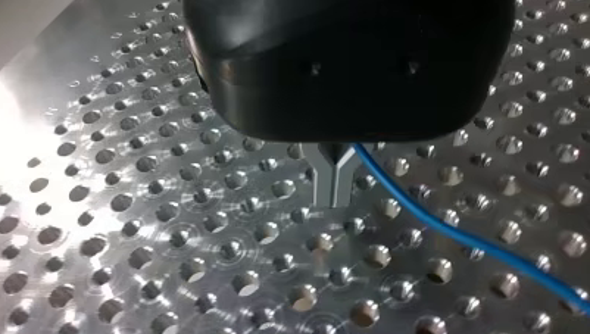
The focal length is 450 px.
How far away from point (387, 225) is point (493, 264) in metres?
0.036

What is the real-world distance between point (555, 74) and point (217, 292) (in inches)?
6.69

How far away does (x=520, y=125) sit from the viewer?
0.595 feet

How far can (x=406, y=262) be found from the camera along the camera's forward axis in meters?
0.149

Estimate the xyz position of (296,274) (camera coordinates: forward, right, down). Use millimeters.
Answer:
(151, 0, 36)

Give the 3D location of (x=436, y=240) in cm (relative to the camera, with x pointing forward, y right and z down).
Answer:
(15.3, 4.9, 2.5)

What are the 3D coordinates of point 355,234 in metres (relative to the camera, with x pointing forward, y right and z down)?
(0.158, 0.021, 0.024)

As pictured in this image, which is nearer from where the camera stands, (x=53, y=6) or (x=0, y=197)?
(x=0, y=197)

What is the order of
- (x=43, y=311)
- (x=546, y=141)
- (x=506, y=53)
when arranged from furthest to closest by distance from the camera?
1. (x=506, y=53)
2. (x=546, y=141)
3. (x=43, y=311)

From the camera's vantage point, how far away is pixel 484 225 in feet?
0.508

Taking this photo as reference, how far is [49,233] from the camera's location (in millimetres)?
172

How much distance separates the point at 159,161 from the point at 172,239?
0.040m

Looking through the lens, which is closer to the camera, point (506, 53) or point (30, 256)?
point (30, 256)

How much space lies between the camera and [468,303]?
13.9cm

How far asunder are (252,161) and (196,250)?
4.4 centimetres

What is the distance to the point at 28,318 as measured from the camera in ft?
0.492

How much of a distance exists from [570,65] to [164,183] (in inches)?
7.24

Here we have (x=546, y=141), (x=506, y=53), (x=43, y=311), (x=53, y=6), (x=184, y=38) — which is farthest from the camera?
(x=53, y=6)

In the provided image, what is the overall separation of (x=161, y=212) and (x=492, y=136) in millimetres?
134

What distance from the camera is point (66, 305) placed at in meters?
0.152

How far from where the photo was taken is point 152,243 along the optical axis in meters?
0.164

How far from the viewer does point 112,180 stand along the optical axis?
0.186 meters
